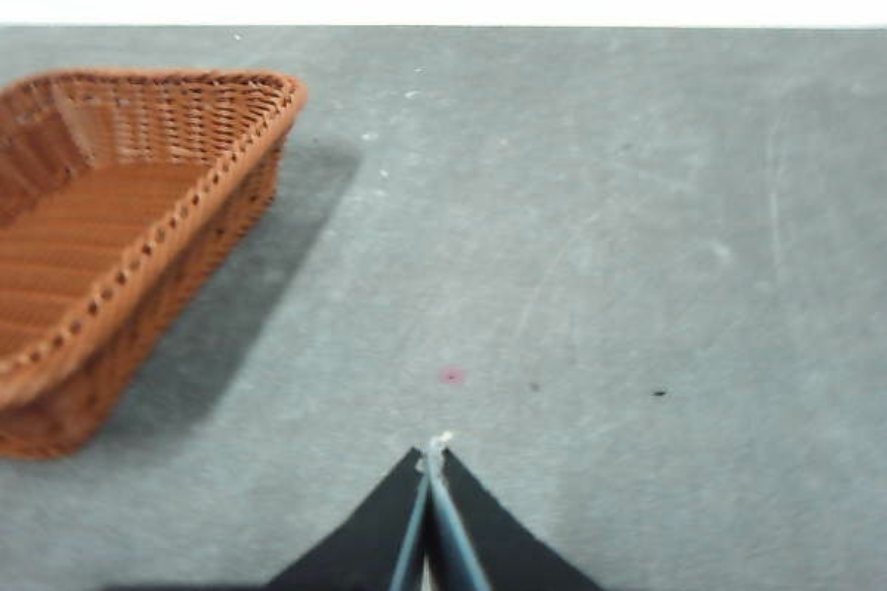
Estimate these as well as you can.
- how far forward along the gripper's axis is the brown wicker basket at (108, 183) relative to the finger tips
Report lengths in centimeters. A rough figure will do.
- 33 centimeters
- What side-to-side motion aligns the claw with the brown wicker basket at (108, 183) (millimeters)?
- Left 213 millimeters
